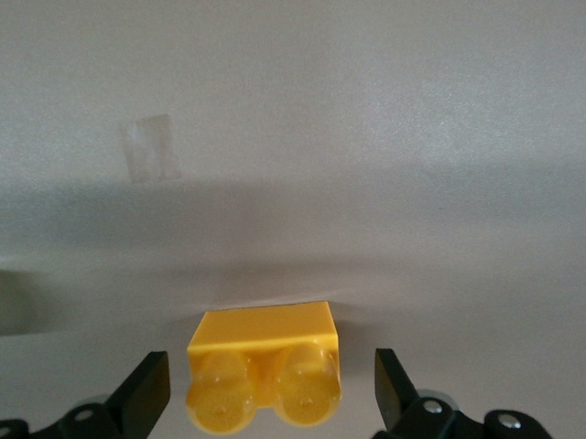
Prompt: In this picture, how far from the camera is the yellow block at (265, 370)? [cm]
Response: 14.8 cm

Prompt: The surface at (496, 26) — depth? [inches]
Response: 6.5 in

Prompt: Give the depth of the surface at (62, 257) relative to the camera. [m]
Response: 0.172 m

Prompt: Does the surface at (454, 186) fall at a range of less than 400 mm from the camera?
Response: yes

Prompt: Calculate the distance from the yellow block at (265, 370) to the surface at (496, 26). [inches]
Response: 7.5 in

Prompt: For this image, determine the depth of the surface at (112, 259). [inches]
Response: 6.8 in

